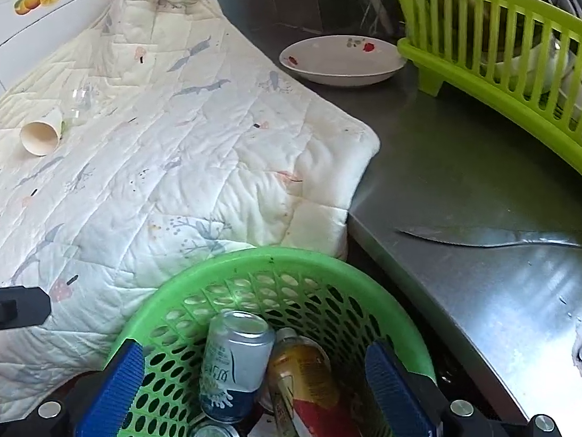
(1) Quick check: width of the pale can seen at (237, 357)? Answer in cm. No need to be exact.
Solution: 6 centimeters.
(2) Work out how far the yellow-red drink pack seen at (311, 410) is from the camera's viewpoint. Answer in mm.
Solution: 259 millimeters.
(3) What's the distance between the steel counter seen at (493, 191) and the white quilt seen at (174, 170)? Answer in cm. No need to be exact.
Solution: 32 centimeters.
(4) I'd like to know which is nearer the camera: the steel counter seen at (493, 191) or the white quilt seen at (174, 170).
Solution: The steel counter.
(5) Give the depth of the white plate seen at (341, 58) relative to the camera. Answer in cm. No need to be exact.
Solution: 43 centimeters.
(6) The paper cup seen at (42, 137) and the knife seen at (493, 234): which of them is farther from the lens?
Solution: The paper cup.
